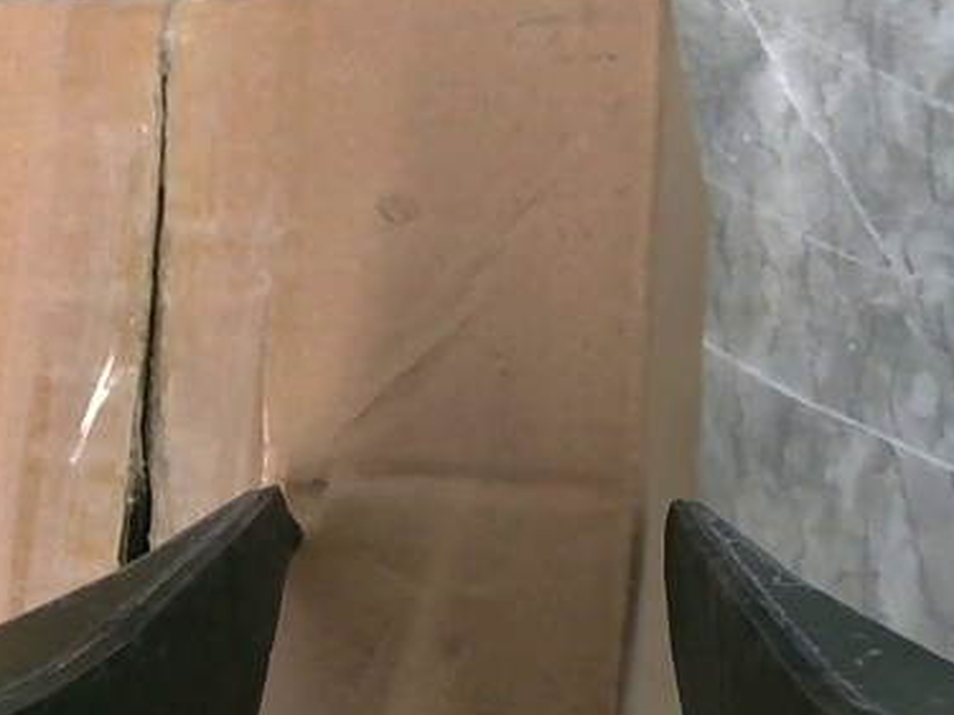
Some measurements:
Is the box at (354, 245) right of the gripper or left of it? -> left
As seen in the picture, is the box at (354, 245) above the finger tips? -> yes
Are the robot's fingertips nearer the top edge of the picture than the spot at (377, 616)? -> yes
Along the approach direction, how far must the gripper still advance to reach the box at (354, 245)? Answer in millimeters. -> 32 mm
